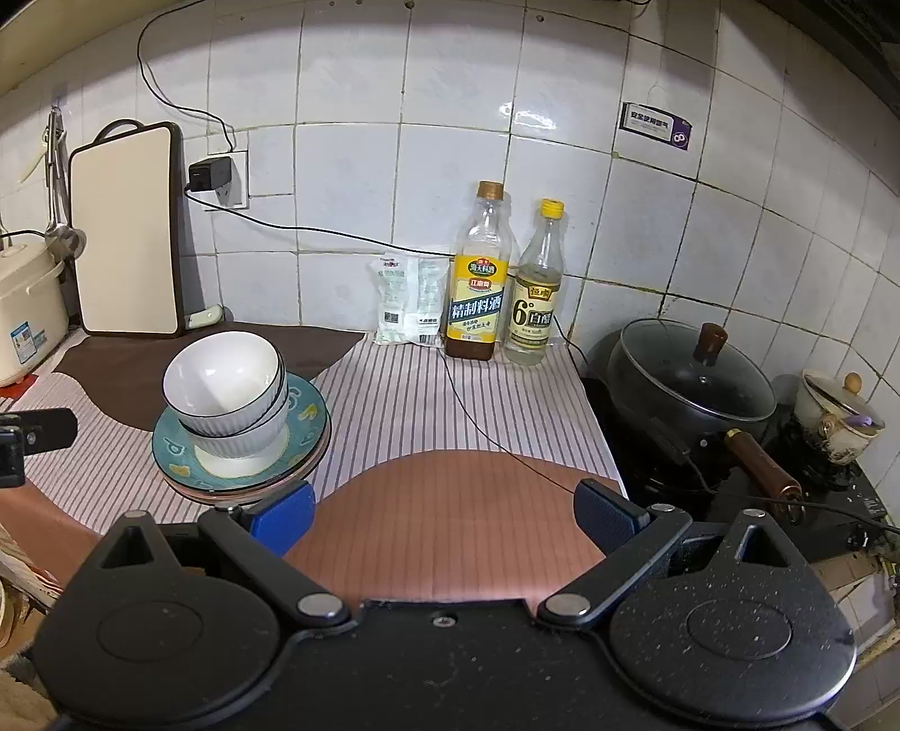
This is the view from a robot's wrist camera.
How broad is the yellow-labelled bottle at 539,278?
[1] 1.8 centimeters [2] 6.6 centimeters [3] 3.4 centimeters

[2]

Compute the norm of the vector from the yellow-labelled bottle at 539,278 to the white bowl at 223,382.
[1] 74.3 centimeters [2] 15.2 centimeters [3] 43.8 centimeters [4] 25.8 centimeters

[3]

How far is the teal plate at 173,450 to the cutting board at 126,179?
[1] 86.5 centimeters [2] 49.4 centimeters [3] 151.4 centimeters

[2]

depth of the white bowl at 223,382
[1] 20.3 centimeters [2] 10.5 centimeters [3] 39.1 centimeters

[3]

